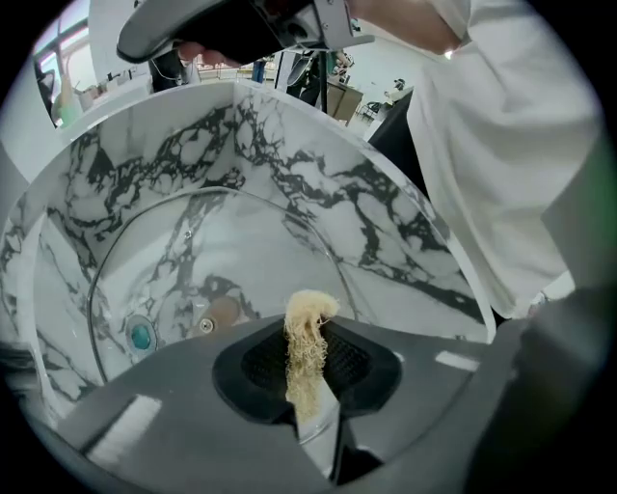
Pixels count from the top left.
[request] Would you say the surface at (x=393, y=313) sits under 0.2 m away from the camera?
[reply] yes
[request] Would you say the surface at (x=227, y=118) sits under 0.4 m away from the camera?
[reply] yes
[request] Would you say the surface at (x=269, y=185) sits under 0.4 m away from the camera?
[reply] yes
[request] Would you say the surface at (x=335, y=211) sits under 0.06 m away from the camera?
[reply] no
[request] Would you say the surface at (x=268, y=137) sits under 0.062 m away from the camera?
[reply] no
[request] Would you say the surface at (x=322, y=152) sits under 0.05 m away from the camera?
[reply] no
